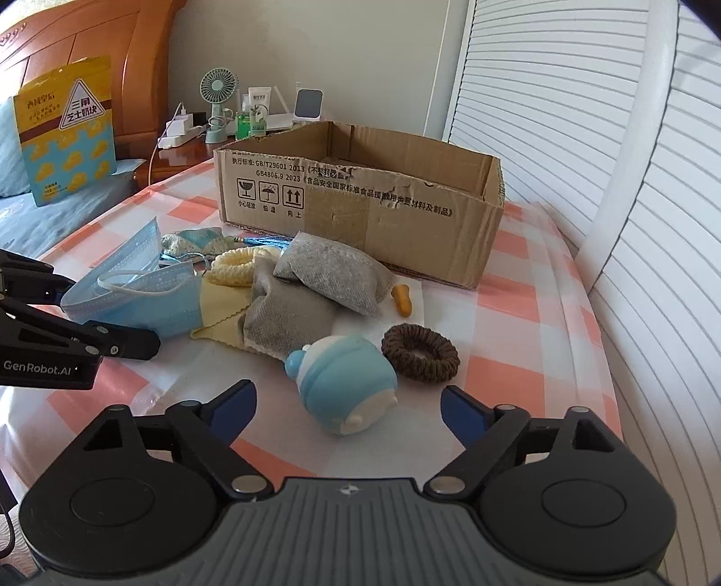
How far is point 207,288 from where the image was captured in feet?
0.730

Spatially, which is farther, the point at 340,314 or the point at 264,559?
the point at 340,314

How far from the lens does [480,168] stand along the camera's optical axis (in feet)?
1.344

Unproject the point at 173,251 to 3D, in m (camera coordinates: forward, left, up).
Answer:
(0.241, 0.140, 0.046)

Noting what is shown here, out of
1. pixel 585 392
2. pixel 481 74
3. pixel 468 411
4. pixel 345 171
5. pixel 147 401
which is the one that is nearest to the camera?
pixel 468 411

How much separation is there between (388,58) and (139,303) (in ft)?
3.329

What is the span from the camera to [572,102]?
369mm

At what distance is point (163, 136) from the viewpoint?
72.1 cm

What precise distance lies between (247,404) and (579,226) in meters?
0.497

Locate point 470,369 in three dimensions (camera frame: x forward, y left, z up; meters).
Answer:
(0.201, -0.077, -0.038)

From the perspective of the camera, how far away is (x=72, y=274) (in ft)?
0.771

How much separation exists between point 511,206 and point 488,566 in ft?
1.622

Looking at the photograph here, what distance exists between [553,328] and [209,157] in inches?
29.36

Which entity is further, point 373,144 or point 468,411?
point 373,144

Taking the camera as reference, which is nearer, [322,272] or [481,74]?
[322,272]

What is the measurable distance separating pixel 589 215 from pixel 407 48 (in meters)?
0.785

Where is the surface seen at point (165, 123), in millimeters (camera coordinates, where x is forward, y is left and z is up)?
(750, 525, 534)

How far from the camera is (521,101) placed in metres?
0.514

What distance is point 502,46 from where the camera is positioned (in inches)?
21.21

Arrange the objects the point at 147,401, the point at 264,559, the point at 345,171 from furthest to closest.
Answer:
the point at 345,171 > the point at 147,401 > the point at 264,559

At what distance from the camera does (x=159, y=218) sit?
32.1 cm

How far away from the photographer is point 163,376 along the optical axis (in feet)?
0.565

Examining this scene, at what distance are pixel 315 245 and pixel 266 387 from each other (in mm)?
111
